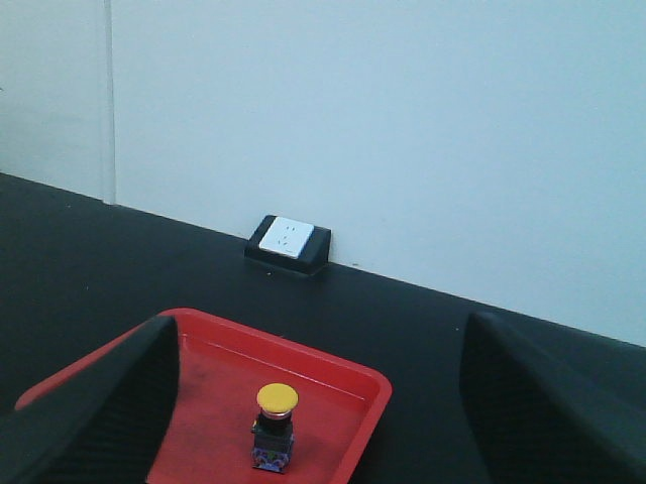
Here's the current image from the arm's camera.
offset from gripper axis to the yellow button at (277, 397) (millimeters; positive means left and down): [40, 253]
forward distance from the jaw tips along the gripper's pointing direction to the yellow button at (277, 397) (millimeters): 285
